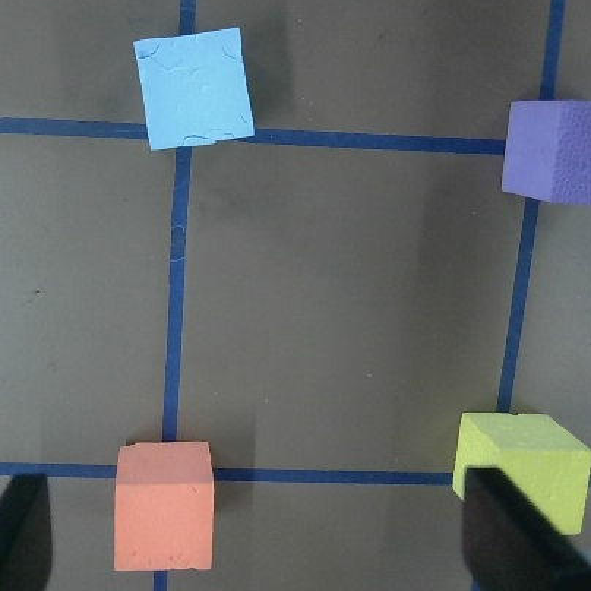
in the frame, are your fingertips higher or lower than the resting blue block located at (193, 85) In the frame, the fingertips appear lower than the resting blue block located at (193, 85).
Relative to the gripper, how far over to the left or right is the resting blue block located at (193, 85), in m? It comes to 0.017 m to the left.
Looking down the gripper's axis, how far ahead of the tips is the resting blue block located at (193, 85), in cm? Estimated 23.0 cm.
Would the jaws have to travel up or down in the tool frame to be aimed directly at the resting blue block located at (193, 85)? It's up.
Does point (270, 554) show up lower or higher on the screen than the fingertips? Point (270, 554) is lower in the picture.
